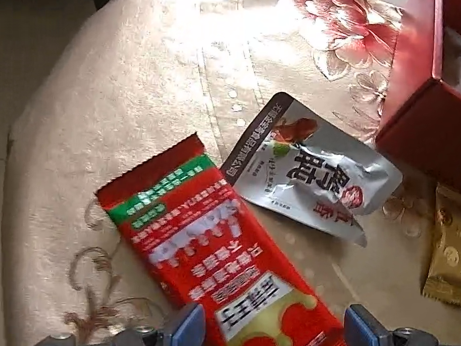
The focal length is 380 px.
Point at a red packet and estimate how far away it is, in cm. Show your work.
Pixel: (221, 273)
Opposite edges: (184, 305), (272, 238)
Size in the image = √((272 − 184)² + (305 − 238)²) = 111 px
Real size ≈ 5.1 cm
Depth = focal length × real size / size in the image = 380 × 5.1 / 111 = 17.5 cm
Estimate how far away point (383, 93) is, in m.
0.245
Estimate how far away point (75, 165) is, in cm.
16.9
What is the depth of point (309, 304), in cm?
17.1
